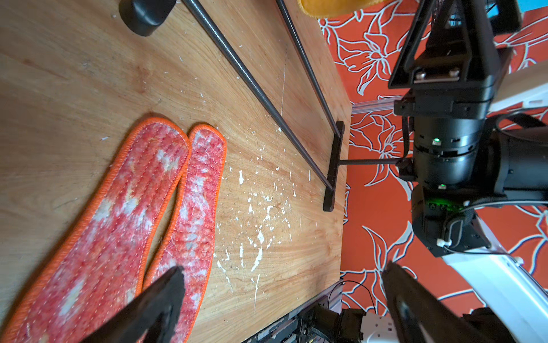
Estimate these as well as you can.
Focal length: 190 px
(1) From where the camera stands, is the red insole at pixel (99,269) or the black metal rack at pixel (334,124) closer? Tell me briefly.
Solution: The red insole is in front.
